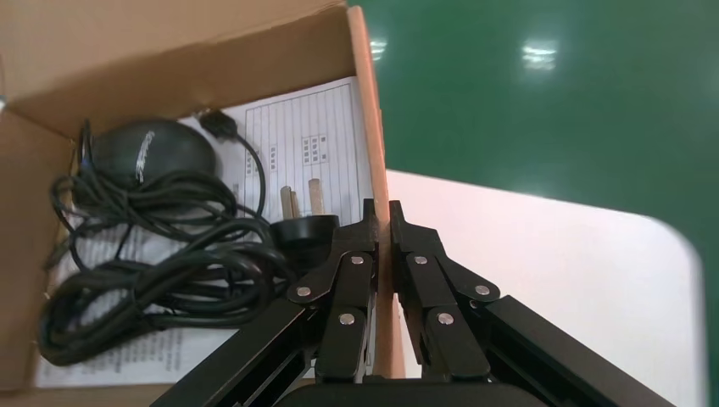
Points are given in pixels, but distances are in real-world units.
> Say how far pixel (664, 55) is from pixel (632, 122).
26.5 cm
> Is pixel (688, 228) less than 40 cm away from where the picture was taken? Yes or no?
no
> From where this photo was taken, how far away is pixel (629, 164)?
106.1 cm
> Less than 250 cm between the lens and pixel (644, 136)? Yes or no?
yes
